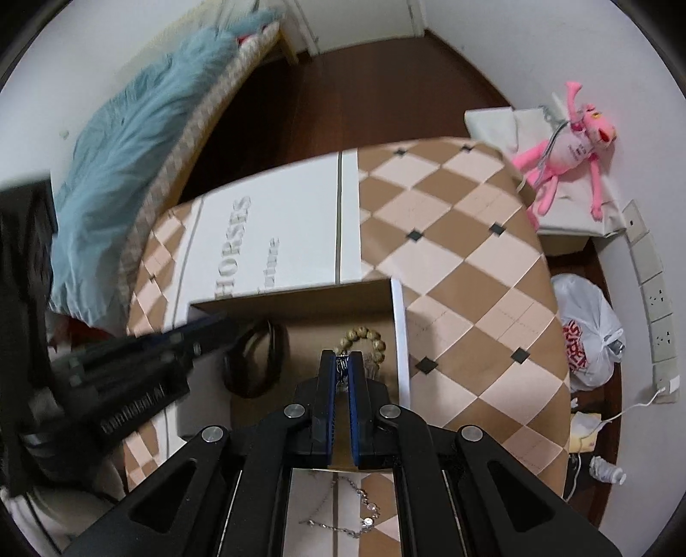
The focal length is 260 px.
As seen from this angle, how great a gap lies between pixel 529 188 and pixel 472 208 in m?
0.187

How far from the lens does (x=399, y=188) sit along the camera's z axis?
263 mm

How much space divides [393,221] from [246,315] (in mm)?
166

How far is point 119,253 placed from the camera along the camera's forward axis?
1.299ft

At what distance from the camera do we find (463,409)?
0.178m

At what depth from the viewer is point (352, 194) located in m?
0.277

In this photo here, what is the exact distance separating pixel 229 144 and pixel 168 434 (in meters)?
1.437

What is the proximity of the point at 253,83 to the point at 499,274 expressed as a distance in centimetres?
224.6

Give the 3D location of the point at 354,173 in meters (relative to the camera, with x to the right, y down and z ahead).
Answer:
(0.016, -0.138, 0.287)

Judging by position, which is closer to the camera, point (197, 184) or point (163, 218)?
point (163, 218)

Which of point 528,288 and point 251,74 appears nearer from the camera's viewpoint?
point 528,288

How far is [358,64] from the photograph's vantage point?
1219 millimetres

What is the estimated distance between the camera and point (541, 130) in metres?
0.471

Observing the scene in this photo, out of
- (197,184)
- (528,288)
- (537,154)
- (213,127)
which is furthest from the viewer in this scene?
(197,184)

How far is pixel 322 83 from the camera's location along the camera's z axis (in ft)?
3.957

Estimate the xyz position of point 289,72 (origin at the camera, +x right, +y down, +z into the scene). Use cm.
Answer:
(-37.8, -160.2, 141.5)

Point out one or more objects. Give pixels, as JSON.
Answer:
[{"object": "bead bracelet", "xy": [363, 334]}, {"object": "pink plush toy", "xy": [570, 142]}, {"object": "black band", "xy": [257, 360]}, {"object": "chain", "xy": [343, 365]}, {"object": "blue duvet", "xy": [128, 162]}, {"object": "thin silver necklace", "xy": [357, 512]}]

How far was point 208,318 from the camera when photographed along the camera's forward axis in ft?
0.476
